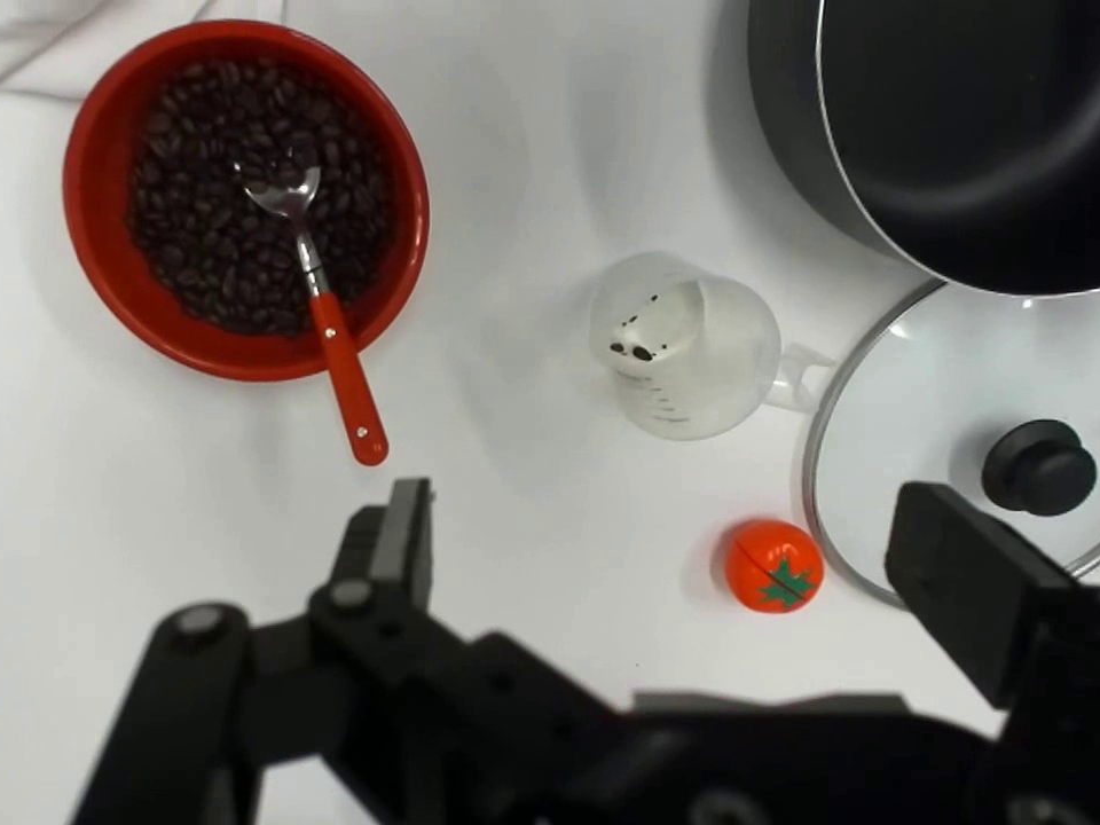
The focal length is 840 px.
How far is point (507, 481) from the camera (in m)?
0.519
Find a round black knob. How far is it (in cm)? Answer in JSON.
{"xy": [1039, 471], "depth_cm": 49.4}
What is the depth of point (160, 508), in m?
0.505
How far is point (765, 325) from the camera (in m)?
0.412
